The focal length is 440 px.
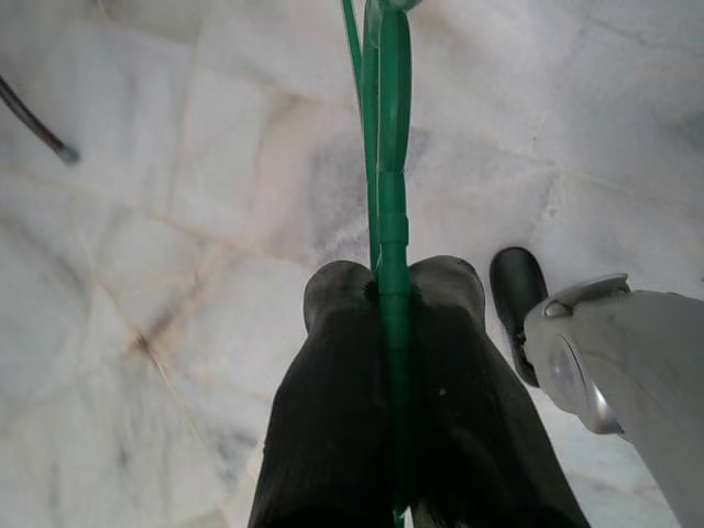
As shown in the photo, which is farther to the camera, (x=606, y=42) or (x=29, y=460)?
(x=29, y=460)

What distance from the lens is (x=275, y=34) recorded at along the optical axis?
2.148 feet

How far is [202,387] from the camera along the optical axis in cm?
73.1

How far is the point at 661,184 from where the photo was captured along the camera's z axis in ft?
1.866

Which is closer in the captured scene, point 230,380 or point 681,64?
point 681,64

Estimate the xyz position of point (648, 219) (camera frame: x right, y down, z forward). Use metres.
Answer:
(0.391, -0.058, 0.575)

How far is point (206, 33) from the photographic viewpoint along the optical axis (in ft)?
2.263

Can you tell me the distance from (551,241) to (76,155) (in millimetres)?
813

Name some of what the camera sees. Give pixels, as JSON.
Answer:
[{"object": "green hanger", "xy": [385, 132]}]

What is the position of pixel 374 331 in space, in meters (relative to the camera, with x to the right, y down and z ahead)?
(0.004, 0.011, 0.070)

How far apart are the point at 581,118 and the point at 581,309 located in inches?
15.39

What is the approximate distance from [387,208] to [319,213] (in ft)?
1.927

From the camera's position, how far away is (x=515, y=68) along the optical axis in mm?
590

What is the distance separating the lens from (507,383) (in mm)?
63

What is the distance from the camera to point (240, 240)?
0.690 m

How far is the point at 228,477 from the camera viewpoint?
0.734 metres

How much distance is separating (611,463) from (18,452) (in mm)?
1047

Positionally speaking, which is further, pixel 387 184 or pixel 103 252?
pixel 103 252
